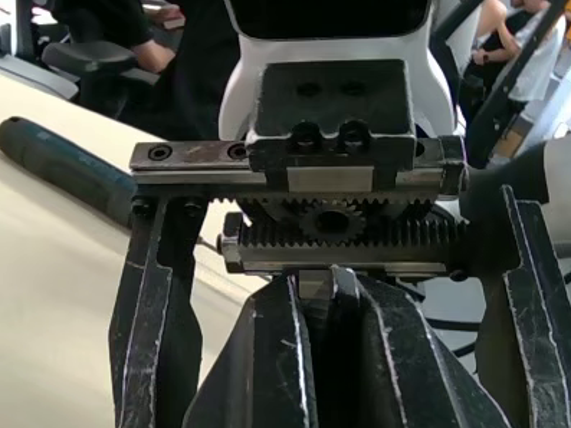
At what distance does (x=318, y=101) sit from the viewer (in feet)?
0.390

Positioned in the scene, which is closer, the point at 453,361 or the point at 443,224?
the point at 453,361

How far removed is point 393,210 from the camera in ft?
0.438

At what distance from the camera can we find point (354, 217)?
0.133 meters

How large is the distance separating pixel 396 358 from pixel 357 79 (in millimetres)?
72

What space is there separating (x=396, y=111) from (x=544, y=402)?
61 millimetres

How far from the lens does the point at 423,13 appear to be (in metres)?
0.124

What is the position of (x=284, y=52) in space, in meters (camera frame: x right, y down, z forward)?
(0.000, -0.036, 0.131)

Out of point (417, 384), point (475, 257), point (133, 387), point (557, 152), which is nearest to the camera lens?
point (417, 384)

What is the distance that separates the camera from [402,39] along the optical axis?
13.0 centimetres

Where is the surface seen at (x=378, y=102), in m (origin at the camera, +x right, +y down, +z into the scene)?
(0.019, -0.023, 0.118)

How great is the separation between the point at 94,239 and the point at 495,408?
1.303ft

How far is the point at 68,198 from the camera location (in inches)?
17.91

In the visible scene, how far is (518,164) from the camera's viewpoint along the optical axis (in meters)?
0.319

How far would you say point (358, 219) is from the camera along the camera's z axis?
13.3 centimetres

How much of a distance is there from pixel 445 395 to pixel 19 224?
393 millimetres

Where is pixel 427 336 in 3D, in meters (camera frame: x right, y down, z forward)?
(0.018, 0.015, 0.071)

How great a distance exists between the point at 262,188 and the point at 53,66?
3.042ft

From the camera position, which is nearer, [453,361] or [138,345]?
[453,361]

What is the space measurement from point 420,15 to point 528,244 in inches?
2.11

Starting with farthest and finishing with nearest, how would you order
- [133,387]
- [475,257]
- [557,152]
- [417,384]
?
[557,152] → [475,257] → [133,387] → [417,384]

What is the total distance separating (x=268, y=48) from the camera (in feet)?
0.429
